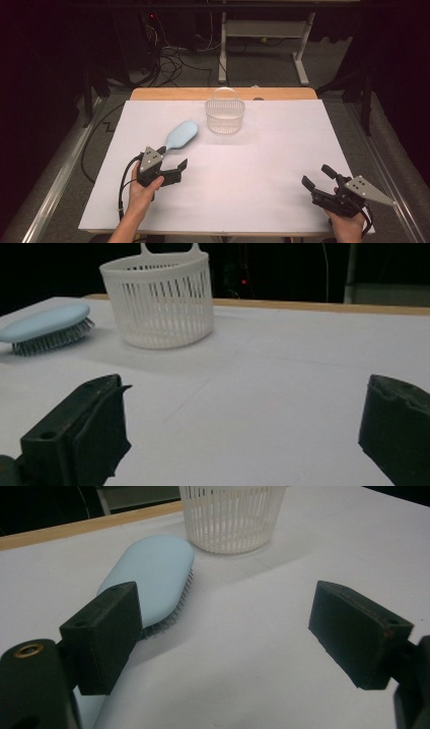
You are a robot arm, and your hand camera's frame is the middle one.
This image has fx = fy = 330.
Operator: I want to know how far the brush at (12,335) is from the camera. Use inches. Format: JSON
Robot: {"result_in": 16}
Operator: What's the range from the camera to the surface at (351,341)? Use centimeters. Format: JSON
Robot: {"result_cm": 36}
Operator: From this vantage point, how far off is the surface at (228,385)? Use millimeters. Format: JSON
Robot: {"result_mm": 304}
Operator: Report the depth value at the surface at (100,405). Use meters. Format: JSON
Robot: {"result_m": 0.08}
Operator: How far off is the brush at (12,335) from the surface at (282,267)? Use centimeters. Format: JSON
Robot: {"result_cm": 146}
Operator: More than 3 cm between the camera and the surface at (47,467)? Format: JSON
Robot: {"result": true}
